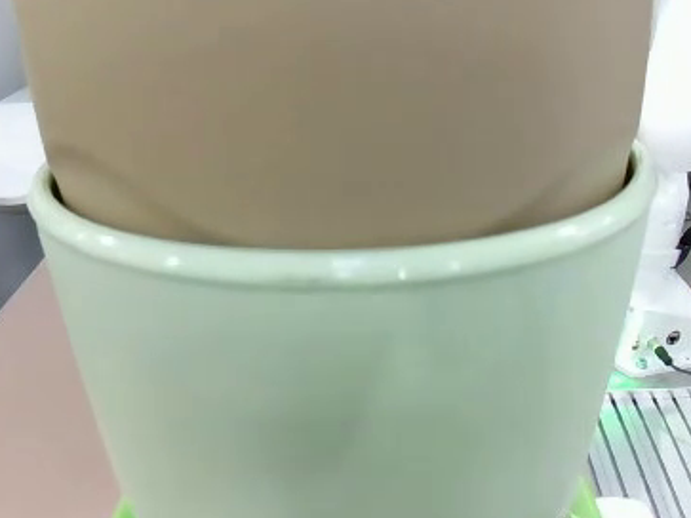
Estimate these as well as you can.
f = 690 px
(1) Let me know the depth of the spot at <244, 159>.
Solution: Maybe 6.1 cm.
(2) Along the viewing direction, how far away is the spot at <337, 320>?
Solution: Its depth is about 6.2 cm.
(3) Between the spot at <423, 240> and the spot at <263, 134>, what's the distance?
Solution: Looks like 1.8 cm.
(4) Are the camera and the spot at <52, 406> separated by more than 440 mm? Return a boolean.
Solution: true
